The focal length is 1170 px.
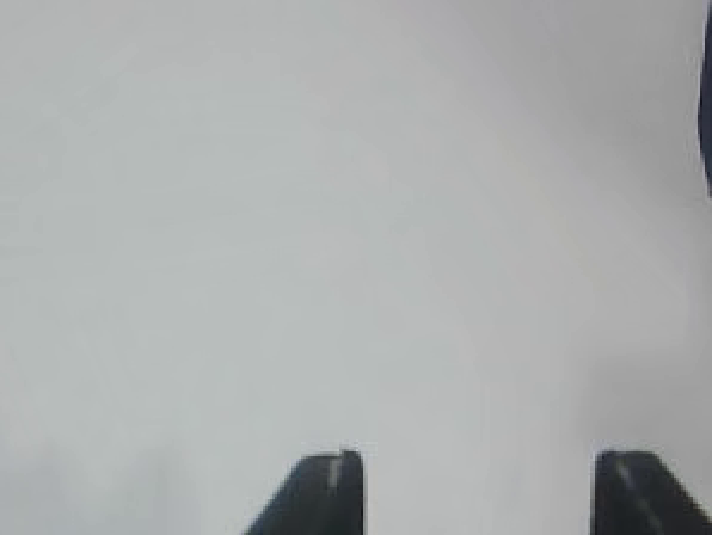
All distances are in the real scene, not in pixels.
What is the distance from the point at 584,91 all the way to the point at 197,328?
0.16 metres

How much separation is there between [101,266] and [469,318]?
0.398ft

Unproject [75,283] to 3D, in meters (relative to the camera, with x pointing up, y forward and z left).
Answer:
(-0.005, 0.387, 0.089)

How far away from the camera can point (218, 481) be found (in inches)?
13.26

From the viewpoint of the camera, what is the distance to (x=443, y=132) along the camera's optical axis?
0.41m

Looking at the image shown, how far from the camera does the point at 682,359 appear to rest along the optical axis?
34.6 cm

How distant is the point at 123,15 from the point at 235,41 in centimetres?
4.8

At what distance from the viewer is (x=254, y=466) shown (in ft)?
1.11

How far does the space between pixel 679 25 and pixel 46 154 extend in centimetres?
23.8

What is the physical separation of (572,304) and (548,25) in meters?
0.13

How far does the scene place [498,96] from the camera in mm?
422

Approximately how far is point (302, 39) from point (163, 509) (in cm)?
19.6

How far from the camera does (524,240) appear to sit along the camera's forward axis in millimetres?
380

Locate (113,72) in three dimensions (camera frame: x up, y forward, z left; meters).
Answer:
(0.073, 0.447, 0.090)

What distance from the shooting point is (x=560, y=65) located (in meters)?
0.43

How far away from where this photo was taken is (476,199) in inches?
15.45

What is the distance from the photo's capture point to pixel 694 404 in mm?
336

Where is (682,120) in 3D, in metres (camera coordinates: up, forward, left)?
(0.052, 0.406, -0.116)
